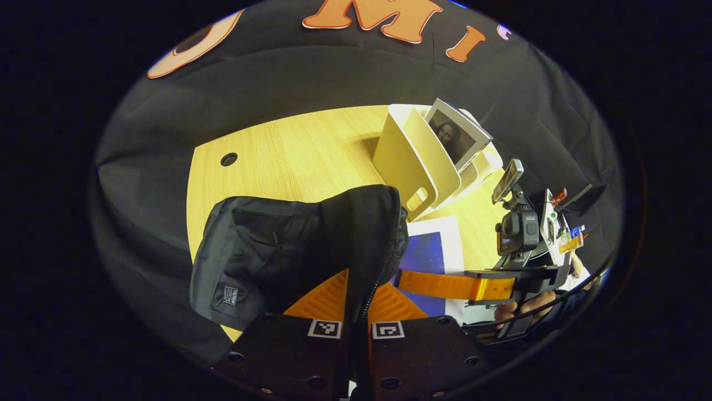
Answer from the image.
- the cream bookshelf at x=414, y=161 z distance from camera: 32.9 centimeters
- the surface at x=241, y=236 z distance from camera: 26.3 centimeters
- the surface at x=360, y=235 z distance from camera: 13.7 centimeters
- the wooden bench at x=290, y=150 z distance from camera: 46.6 centimeters
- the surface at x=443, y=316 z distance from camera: 6.6 centimeters
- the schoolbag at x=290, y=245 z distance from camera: 27.6 centimeters
